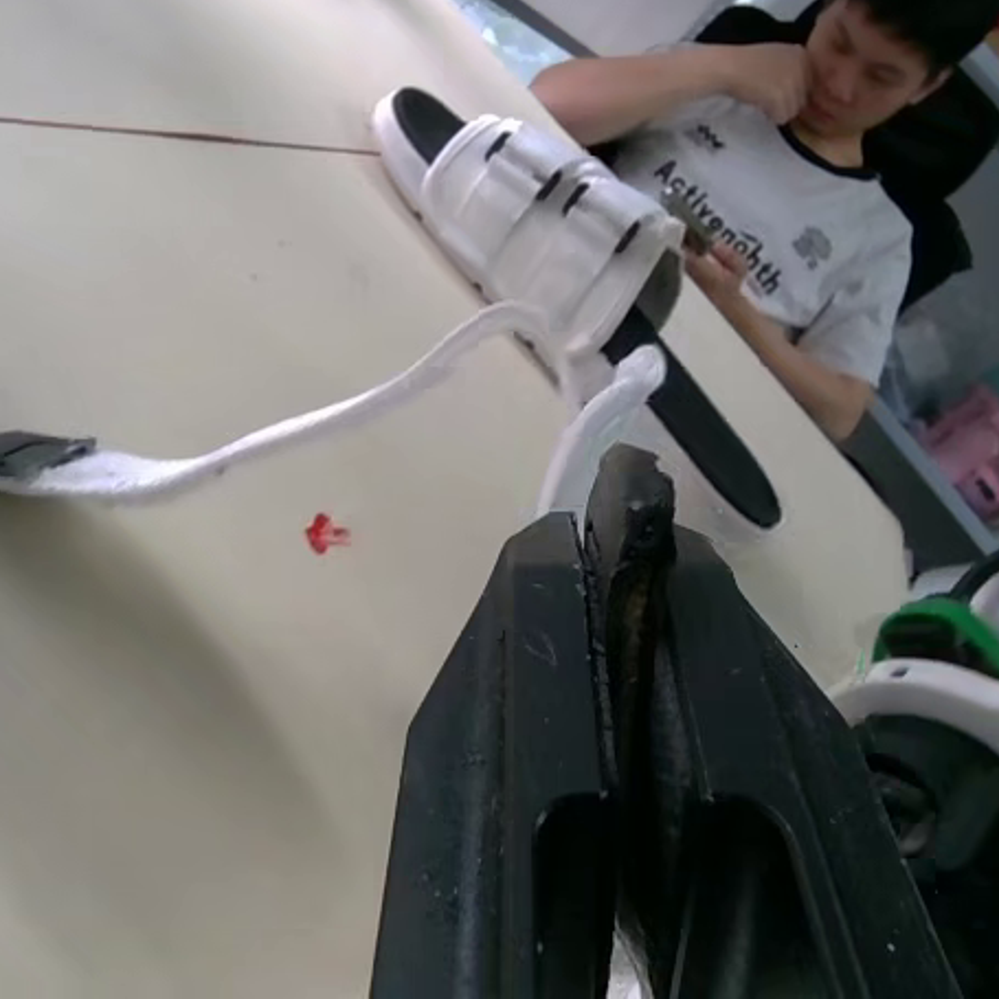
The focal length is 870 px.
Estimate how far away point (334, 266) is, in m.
0.305
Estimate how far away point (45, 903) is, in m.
0.125
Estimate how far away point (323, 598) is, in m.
0.201
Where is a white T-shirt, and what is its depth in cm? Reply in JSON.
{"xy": [817, 231], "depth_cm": 106.0}
